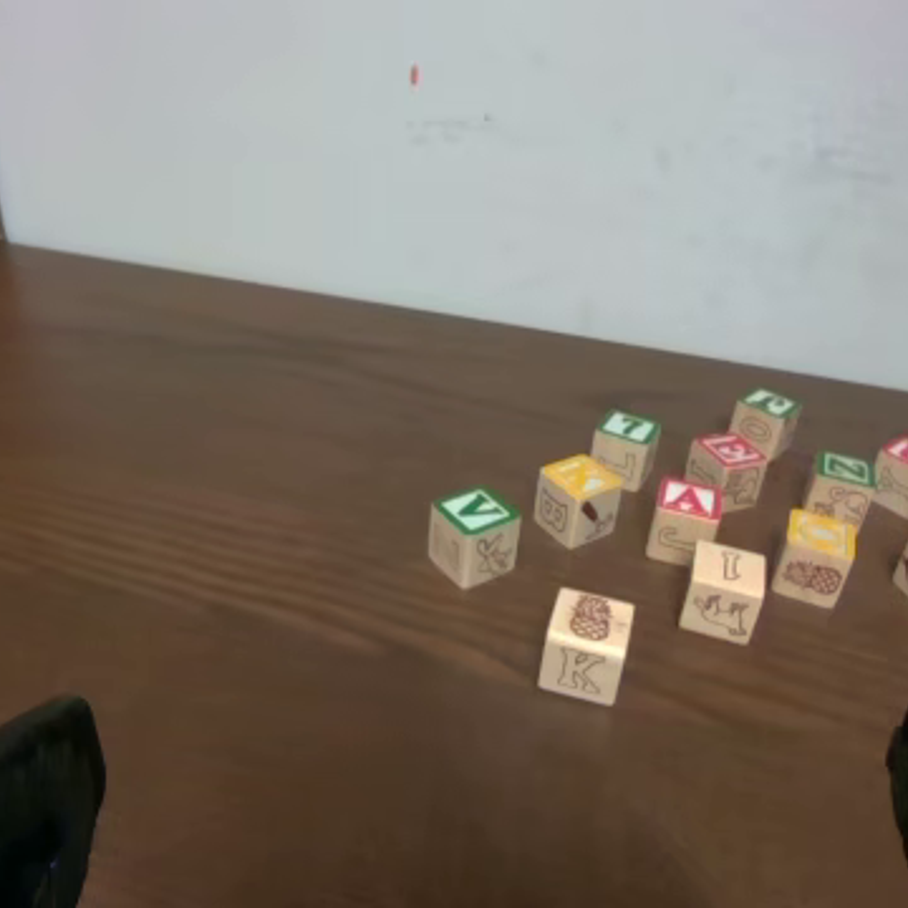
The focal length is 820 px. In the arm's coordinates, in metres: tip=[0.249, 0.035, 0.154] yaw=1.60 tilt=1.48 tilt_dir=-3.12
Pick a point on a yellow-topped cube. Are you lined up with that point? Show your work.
Yellow-topped cube: pixel (578, 495)
Going straight down, the gripper lands: below the picture
Offset right in the picture ≈ 0.056 m
Offset up in the picture ≈ 0.256 m
Picture right, in the arm's axes = (cos(yaw), sin(yaw)) = (cos(1.60), sin(1.60)) = (-0.029, 1.000)
Picture up, in the arm's axes = (-sin(yaw), cos(yaw)) = (-1.000, -0.029)
Move = offset right · picture right + offset up · picture up = 0.056 · (-0.029, 1.000) + 0.256 · (-1.000, -0.029) = (-0.258, 0.049) m
Target = tip + move = (0.249, 0.035) + (-0.258, 0.049) = (-0.009, 0.084) m
Length of the move = √((-0.258)² + 0.049²) = 0.263 m
Lined up (within 0.02 m)? 0.263 ≥ 0.02, so no
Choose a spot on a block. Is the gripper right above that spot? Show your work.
Block: pixel (689, 515)
Going straight down, the gripper lands: below the picture
Offset right in the picture ≈ 0.107 m
Offset up in the picture ≈ 0.250 m
Picture right, in the arm's axes = (cos(yaw), sin(yaw)) = (cos(1.60), sin(1.60)) = (-0.029, 1.000)
Picture up, in the arm's axes = (-sin(yaw), cos(yaw)) = (-1.000, -0.029)
Move = offset right · picture right + offset up · picture up = 0.107 · (-0.029, 1.000) + 0.250 · (-1.000, -0.029) = (-0.253, 0.100) m
Target = tip + move = (0.249, 0.035) + (-0.253, 0.100) = (-0.004, 0.135) m
Length of the move = √((-0.253)² + 0.100²) = 0.272 m
Lined up (within 0.02 m)? 0.272 ≥ 0.02, so no
